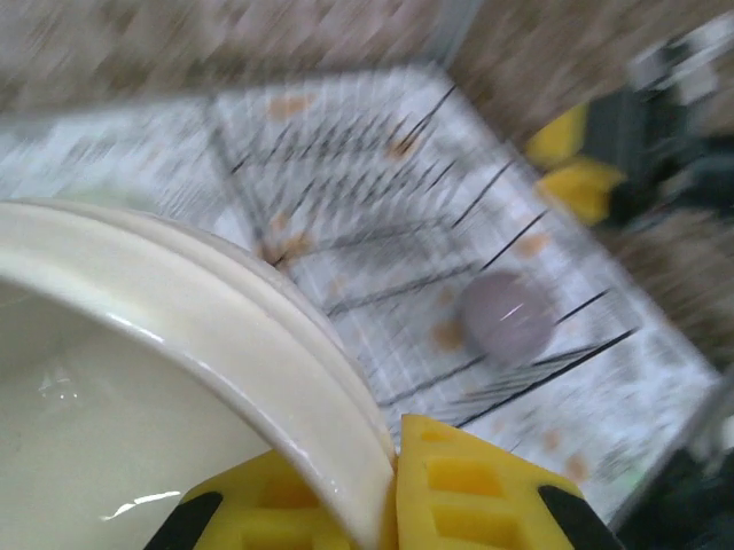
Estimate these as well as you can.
(1) distance from camera to the surface at (x=579, y=79)?
Solution: Roughly 69.4 cm
(2) i need the depth for the surface at (x=117, y=165)
Solution: Roughly 51.3 cm
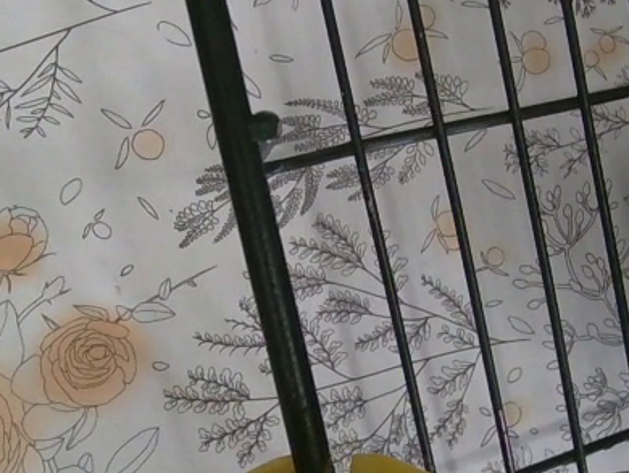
(3) distance from camera to the surface at (x=520, y=244)?
Solution: Roughly 21.6 cm
(4) i need the depth for the surface at (x=133, y=115)
Solution: Roughly 18.6 cm
